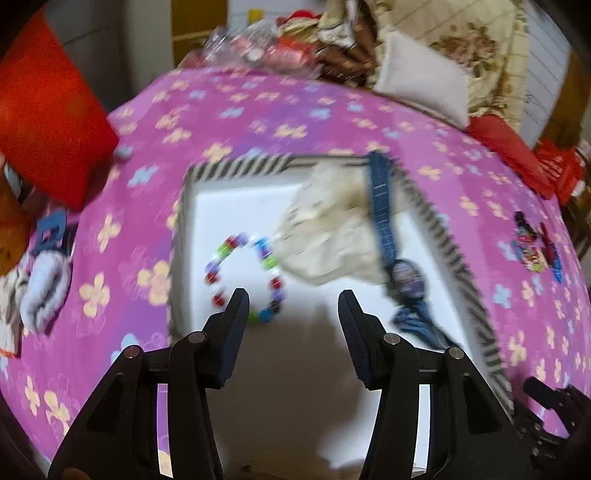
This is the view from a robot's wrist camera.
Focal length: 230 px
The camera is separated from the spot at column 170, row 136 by 0.29 m.
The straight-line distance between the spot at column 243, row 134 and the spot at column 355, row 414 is 0.35 m.
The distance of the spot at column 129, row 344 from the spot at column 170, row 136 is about 0.30 m.
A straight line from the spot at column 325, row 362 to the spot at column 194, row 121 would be 0.38 m long.
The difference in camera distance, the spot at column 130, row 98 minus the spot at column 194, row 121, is 0.68 m.
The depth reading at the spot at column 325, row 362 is 0.14 m.
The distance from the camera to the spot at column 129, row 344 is 0.13 m.
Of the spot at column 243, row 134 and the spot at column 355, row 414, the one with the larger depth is the spot at column 243, row 134.
